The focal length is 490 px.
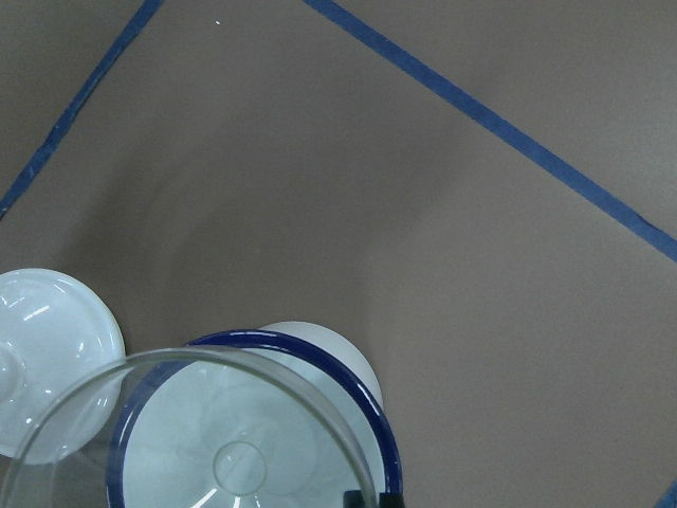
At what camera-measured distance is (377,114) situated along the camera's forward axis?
279 millimetres

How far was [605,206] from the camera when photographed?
267mm

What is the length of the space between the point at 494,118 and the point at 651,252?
111 mm

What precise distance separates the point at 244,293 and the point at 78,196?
0.384ft

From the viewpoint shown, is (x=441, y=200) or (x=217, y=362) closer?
(x=217, y=362)

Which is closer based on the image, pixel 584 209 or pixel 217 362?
pixel 217 362

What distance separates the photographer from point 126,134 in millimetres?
292

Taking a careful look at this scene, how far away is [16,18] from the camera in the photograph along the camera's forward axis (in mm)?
301

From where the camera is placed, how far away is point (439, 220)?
27.4 cm

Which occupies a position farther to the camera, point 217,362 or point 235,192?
point 235,192

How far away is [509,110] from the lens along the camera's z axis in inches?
10.72

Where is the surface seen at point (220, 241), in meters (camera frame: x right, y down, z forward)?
(-0.068, -0.008, 0.285)

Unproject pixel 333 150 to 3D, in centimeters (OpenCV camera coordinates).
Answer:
(-0.3, -6.0, 28.0)

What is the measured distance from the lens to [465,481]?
0.27 m

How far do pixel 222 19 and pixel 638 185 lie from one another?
0.828ft

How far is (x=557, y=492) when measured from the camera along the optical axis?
0.27 m

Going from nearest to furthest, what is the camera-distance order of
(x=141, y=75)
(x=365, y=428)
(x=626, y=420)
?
(x=365, y=428), (x=626, y=420), (x=141, y=75)

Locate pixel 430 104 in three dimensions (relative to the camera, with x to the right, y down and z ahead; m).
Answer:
(0.051, -0.085, 0.276)

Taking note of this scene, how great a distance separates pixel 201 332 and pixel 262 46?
17.0 cm

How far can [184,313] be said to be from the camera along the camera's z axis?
286mm

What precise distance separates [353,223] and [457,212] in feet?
0.19

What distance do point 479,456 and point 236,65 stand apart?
0.26m

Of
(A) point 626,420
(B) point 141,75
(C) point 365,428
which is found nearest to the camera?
(C) point 365,428
